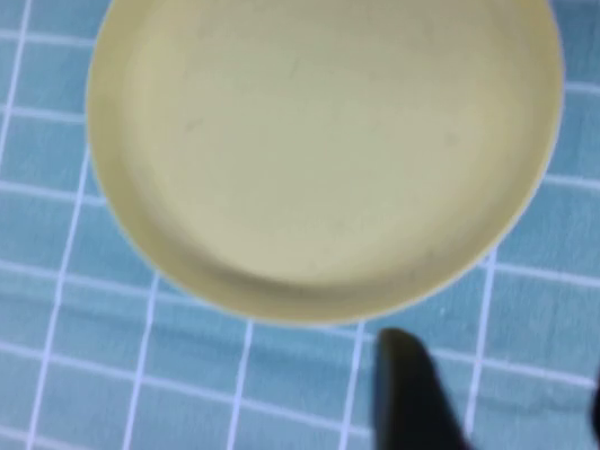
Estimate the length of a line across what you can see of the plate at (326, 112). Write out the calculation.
Actual size ≈ 21.5 cm
Edges: (88, 116), (561, 116)
Size in pixels = 561 − 88 = 473 px
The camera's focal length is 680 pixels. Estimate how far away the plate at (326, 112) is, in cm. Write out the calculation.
Distance from the camera = focal length × actual size / size in pixels = 680 × 21.5 / 473 = 30.9 cm
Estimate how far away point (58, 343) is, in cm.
37.2
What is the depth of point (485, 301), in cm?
32.0
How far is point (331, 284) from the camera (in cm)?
32.0
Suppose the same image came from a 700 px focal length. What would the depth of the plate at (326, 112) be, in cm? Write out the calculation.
Distance from the camera = focal length × actual size / size in pixels = 700 × 21.5 / 473 = 31.8 cm
